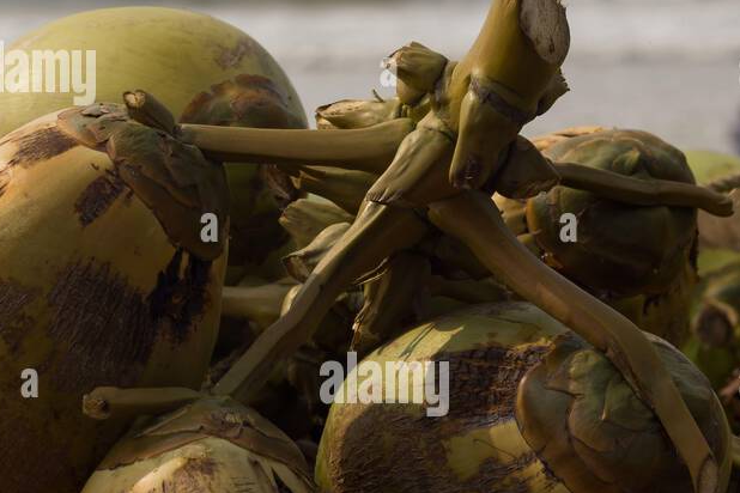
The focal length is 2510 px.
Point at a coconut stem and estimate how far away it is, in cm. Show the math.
Position in the image: (584, 323)
Endpoints: (447, 199), (715, 461)
Size in pixels = √((715 − 447)² + (461 − 199)²) = 375 px
Physical size ≈ 15.0 cm
Distance = focal length × physical size ÷ size in pixels = 2510 × 15.0 ÷ 375 = 100.4 cm
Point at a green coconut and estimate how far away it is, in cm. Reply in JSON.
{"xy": [10, 348], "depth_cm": 102.1}
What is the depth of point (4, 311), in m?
1.023
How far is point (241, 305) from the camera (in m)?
1.116
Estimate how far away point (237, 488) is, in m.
0.977
